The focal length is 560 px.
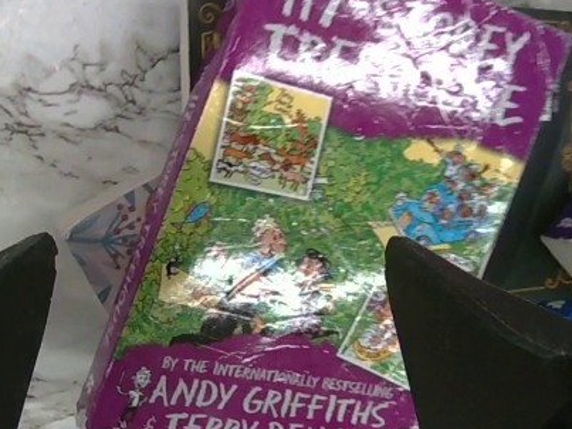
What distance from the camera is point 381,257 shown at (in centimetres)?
21.8

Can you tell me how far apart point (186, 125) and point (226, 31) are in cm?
3.4

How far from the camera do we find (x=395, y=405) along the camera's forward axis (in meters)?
0.231

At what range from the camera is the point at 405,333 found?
0.448ft

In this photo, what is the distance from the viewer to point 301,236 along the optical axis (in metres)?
0.204

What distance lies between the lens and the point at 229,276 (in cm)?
19.5

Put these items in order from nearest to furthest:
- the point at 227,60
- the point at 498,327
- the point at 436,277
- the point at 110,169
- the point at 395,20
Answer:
the point at 498,327 → the point at 436,277 → the point at 227,60 → the point at 395,20 → the point at 110,169

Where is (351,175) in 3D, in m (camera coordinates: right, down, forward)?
(0.024, -0.015, 0.207)

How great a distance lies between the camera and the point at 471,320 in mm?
98

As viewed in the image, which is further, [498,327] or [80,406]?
[80,406]

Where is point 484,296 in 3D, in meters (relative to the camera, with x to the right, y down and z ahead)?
(0.036, 0.015, 0.104)

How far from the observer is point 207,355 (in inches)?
7.76

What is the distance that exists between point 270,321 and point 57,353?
9.7cm

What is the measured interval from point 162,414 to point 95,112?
4.66 inches

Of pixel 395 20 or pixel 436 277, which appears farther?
pixel 395 20

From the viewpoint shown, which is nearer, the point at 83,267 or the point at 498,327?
the point at 498,327

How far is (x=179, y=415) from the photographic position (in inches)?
7.73

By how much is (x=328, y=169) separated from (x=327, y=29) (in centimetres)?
5.0

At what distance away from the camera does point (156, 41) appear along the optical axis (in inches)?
8.83

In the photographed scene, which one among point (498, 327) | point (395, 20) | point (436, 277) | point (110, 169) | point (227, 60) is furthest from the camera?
point (110, 169)

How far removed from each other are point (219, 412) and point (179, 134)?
10.0 cm

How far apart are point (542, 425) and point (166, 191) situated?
13.4 centimetres

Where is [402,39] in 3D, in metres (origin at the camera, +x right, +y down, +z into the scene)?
(0.043, -0.065, 0.204)
